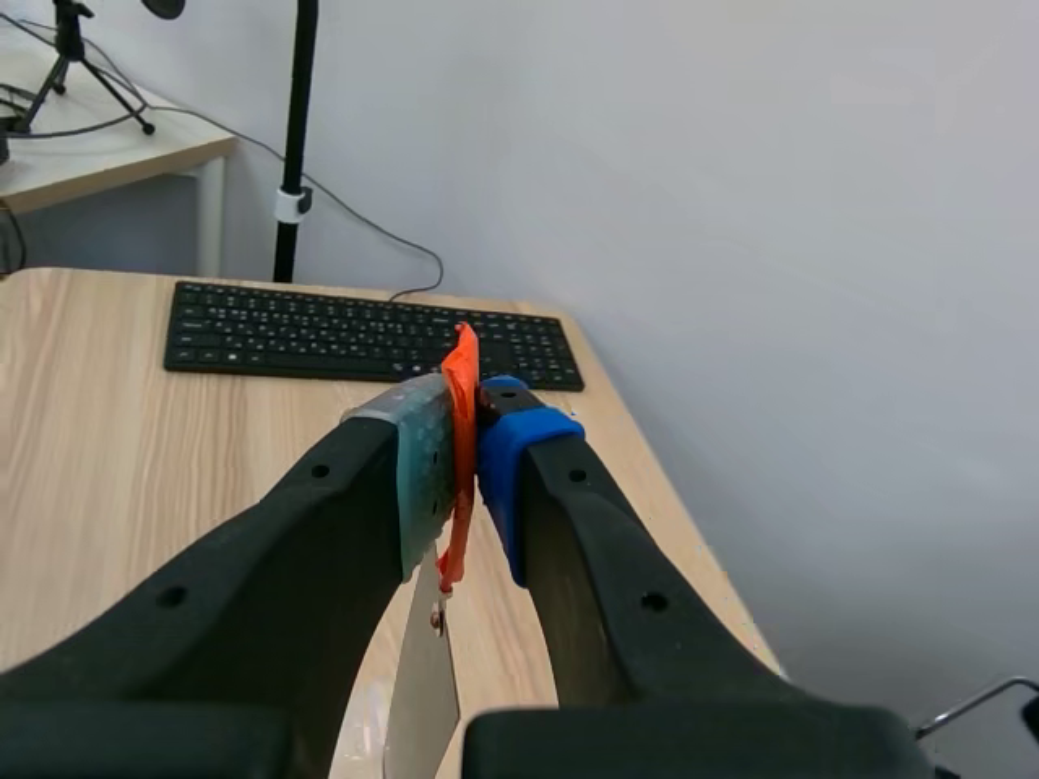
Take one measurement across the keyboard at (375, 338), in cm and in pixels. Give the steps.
Real size ≈ 40.5 cm
Opposite edges: (170, 326), (571, 351)
Size in pixels = sqrt((571 - 170)^2 + (351 - 326)^2) = 402 px
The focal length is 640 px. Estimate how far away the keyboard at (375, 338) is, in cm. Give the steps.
Depth = focal length * real size / size in pixels = 640 * 40.5 / 402 = 64.5 cm
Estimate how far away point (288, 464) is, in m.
0.515
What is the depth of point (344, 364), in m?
0.602
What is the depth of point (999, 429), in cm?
68.5
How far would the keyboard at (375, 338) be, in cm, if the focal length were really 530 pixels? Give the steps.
Depth = focal length * real size / size in pixels = 530 * 40.5 / 402 = 53.4 cm
